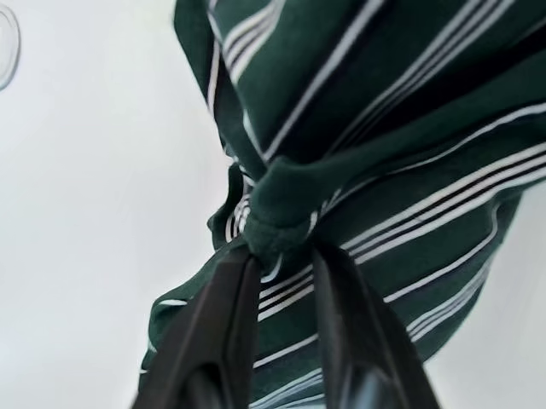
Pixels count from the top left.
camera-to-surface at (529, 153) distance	9 cm
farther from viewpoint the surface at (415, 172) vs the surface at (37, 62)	the surface at (37, 62)
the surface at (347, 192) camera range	10 cm
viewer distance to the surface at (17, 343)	22 cm
